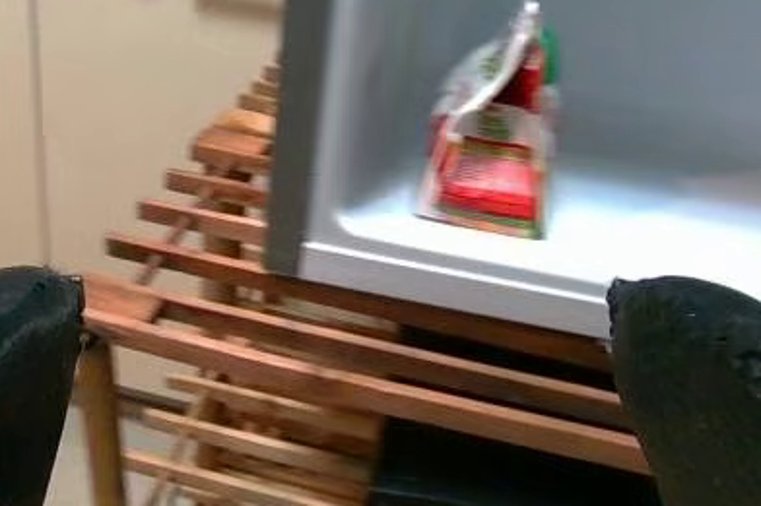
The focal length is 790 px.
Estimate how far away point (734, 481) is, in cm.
7.5
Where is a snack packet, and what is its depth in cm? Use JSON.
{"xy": [492, 132], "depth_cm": 39.6}
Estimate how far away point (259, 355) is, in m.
0.374
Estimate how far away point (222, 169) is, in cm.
55.3
